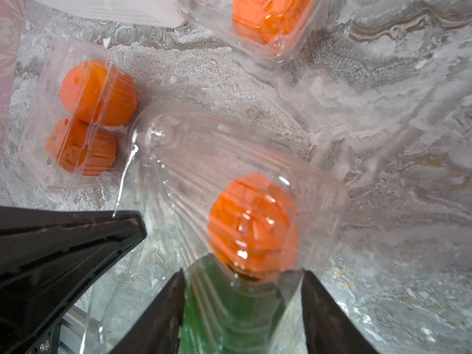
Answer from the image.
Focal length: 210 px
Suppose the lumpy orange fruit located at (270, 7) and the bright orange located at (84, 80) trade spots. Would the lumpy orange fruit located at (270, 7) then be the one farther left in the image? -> yes
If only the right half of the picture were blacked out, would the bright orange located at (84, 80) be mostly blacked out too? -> no
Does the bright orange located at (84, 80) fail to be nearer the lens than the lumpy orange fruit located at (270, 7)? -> yes
